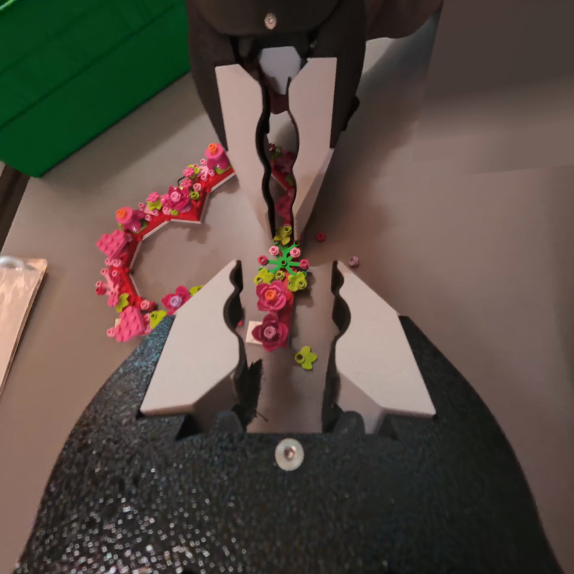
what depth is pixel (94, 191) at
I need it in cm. ~25.6 centimeters
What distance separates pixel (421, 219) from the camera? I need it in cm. ~18.7 centimeters
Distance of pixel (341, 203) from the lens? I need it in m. ~0.202 meters
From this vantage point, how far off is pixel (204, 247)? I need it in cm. ~21.4 centimeters
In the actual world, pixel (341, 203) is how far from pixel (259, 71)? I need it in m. ~0.104 meters
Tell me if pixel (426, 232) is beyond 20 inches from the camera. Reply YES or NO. NO
